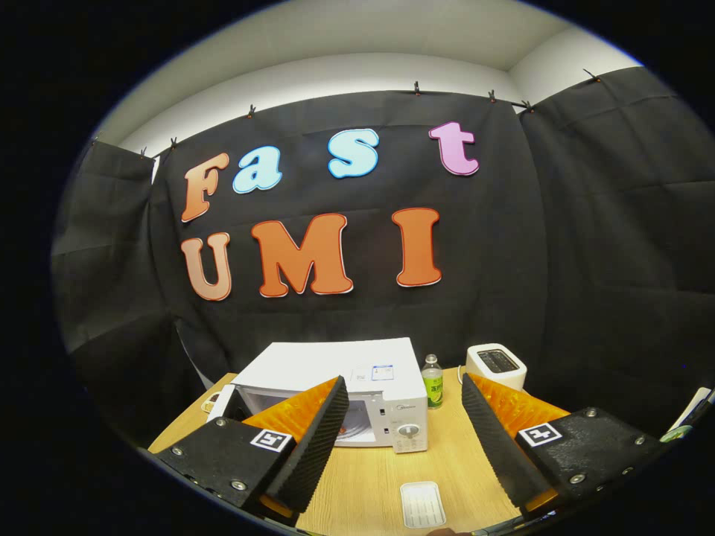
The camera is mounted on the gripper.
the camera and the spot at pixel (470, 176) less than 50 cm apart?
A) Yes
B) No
B)
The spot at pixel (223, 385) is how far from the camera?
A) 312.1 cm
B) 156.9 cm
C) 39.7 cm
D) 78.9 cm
D)
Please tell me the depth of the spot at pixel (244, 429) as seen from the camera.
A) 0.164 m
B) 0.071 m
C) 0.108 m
B)
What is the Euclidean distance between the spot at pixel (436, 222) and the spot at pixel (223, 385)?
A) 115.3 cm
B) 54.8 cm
A)
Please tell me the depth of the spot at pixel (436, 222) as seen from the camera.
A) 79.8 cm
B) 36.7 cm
A)
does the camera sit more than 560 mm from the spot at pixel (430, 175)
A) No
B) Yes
B)
